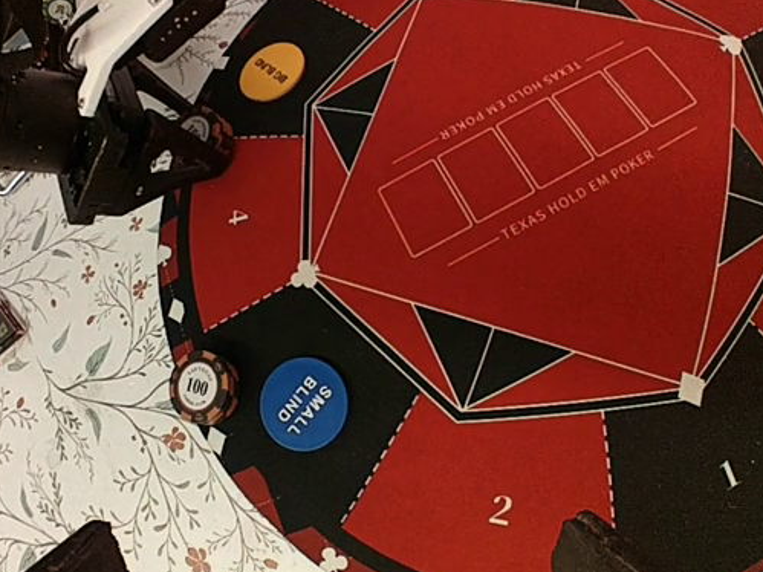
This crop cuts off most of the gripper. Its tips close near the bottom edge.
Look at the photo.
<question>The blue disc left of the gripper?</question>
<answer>Yes.</answer>
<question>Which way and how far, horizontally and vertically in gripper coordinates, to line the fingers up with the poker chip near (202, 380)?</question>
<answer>Left by 71 mm, then down by 74 mm.</answer>
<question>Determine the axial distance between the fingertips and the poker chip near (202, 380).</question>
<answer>Around 163 mm.</answer>
